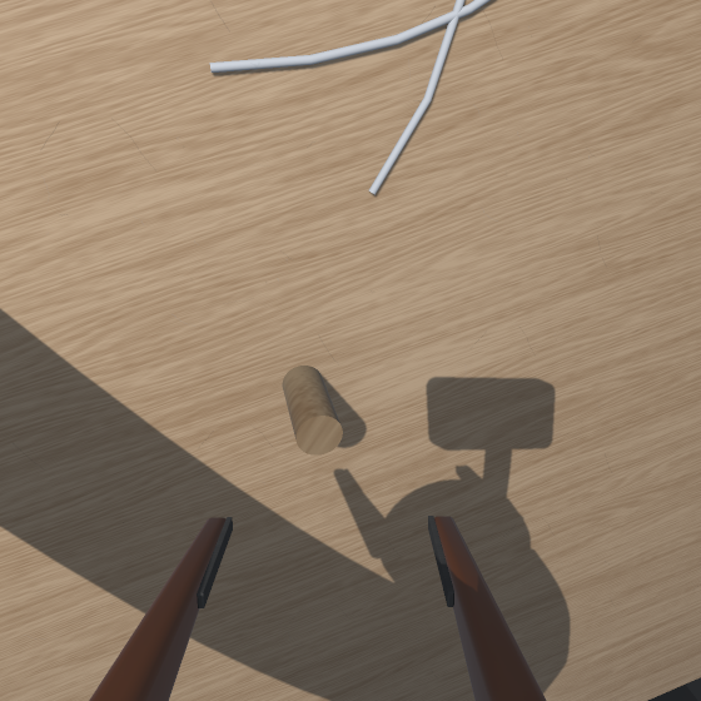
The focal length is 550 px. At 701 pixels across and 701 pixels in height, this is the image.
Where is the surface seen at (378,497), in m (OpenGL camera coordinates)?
(0.019, -0.099, -0.371)

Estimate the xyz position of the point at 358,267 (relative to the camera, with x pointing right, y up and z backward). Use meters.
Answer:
(0.004, 0.044, -0.293)

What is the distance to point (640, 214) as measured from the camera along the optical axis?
32.0cm

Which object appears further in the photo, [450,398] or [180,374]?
[450,398]

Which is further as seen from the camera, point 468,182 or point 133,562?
point 133,562

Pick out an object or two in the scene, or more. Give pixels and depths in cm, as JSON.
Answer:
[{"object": "cylinder", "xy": [311, 411], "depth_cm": 27.1}]

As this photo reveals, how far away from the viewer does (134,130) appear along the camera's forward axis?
0.240m

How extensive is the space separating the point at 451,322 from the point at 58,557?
274mm

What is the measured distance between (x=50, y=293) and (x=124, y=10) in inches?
5.04

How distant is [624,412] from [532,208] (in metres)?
0.177

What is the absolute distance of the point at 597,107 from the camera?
11.22 inches

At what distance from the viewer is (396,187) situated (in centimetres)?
27.9

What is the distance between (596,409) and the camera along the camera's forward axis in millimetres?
382

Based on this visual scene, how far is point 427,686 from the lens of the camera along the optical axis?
0.485 meters

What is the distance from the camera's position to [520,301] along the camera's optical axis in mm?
327

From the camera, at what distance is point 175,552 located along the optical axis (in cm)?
35.1

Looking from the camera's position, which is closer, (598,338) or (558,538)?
(598,338)
